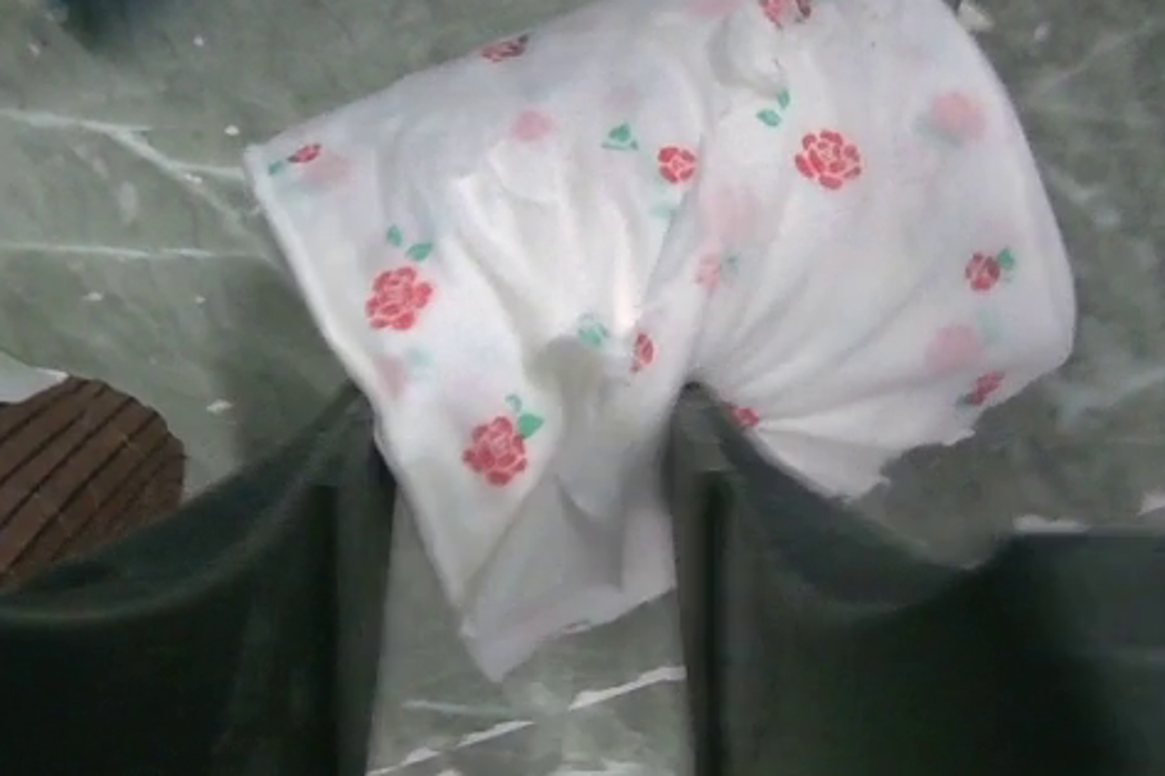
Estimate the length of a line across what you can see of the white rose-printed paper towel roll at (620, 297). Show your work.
Physical size ≈ 10.6 cm
Opposite edges: (375, 413), (1013, 113)
Apparent size = √((1013 - 375)² + (413 - 113)²) = 705 px
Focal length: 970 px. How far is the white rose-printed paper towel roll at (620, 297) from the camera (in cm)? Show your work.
Depth = focal length × physical size / apparent size = 970 × 10.6 / 705 = 14.6 cm
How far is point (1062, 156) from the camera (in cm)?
26.6
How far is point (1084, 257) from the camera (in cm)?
26.5
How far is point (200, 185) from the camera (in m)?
0.230
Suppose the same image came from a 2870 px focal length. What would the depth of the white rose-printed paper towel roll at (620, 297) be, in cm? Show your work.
Depth = focal length × physical size / apparent size = 2870 × 10.6 / 705 = 43.2 cm
